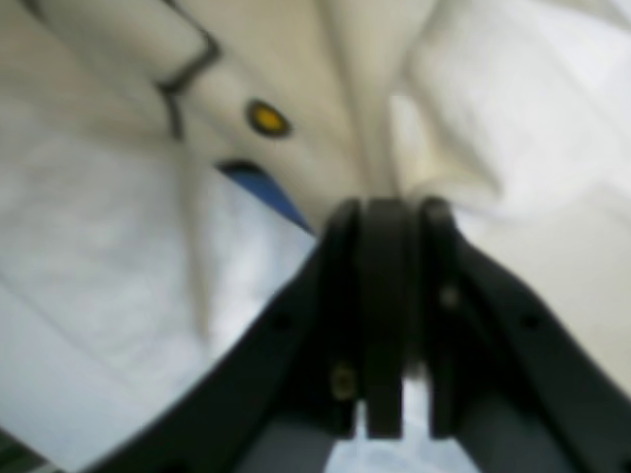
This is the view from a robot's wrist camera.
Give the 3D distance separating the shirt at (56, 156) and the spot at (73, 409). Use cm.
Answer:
8 cm
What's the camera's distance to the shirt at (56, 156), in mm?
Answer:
200 mm
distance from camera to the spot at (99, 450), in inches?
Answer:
8 in
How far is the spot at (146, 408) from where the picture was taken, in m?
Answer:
0.19 m
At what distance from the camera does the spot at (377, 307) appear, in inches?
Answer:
4 in
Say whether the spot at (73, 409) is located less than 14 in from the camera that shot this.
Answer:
yes
